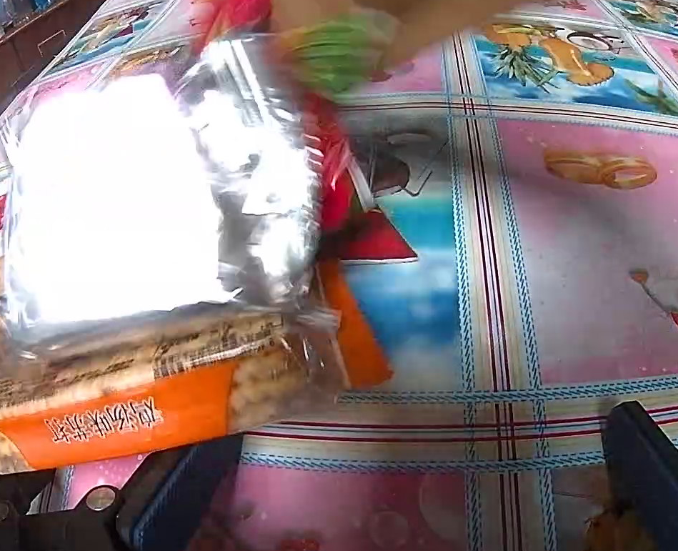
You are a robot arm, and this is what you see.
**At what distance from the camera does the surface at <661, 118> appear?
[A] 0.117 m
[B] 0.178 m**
[B] 0.178 m

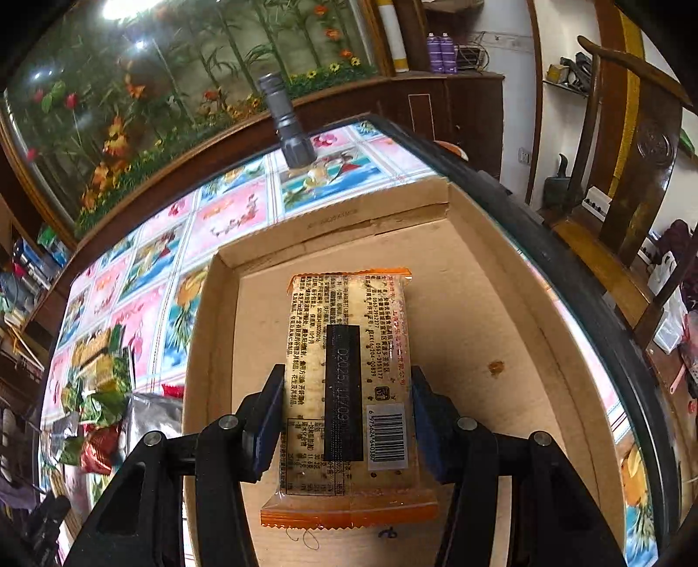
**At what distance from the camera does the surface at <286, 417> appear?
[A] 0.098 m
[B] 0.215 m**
[A] 0.098 m

